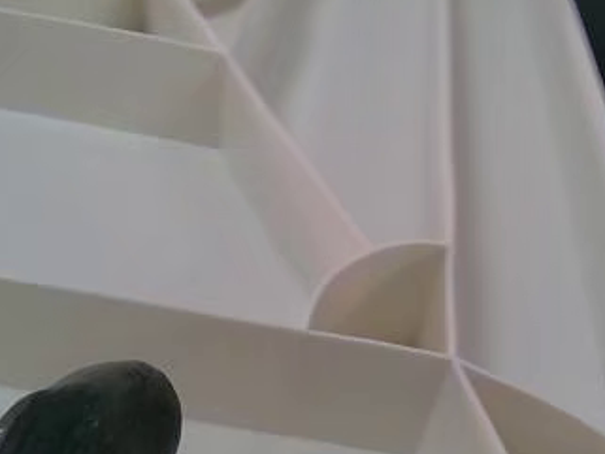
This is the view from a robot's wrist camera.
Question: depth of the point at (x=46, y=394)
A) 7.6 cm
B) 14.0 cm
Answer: A

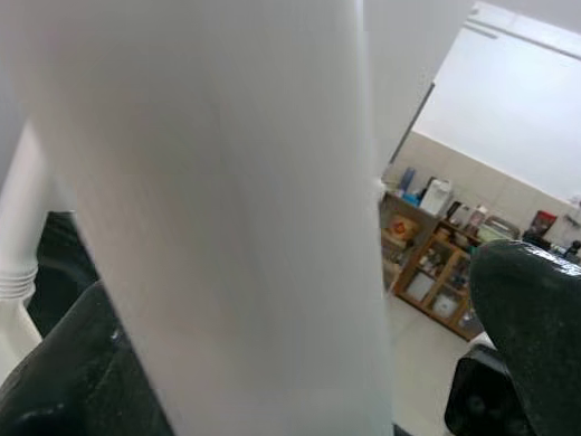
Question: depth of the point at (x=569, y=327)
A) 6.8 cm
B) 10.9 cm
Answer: A

